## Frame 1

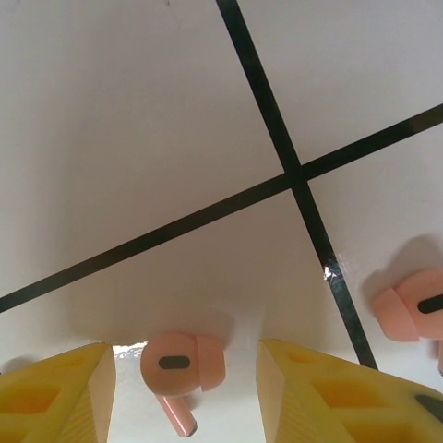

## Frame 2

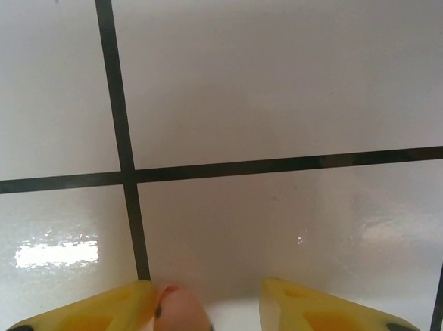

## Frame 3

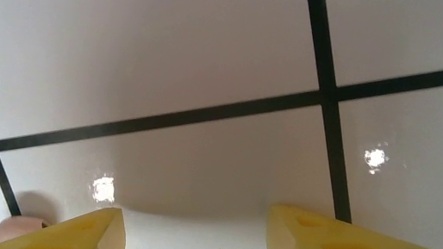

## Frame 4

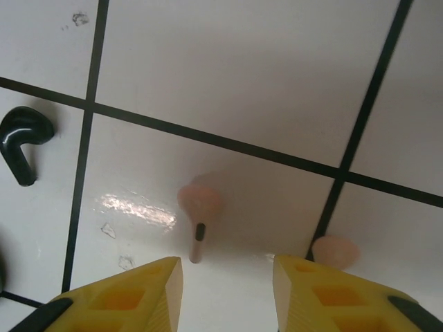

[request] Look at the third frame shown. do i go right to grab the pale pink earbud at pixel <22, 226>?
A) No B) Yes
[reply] A)
